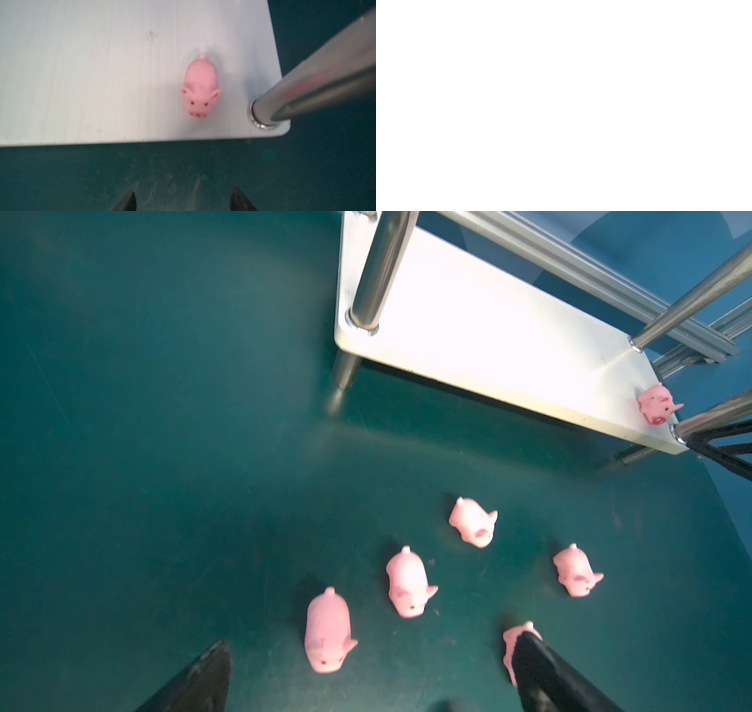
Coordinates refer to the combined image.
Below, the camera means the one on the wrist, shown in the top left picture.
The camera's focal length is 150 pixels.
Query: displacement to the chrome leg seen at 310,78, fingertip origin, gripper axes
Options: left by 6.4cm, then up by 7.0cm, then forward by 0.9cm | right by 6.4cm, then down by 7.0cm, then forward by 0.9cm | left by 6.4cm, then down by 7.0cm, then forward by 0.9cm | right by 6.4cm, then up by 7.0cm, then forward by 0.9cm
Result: right by 6.4cm, then up by 7.0cm, then forward by 0.9cm
